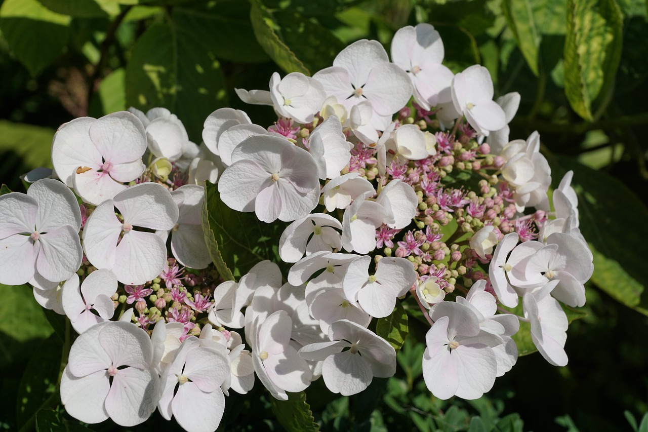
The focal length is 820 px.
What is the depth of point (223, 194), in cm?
31.4
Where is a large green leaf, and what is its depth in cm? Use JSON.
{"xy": [176, 73], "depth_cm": 45.2}
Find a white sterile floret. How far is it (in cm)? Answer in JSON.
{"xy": [110, 376], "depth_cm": 30.7}
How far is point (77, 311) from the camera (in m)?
0.302
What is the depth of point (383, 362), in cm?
31.5
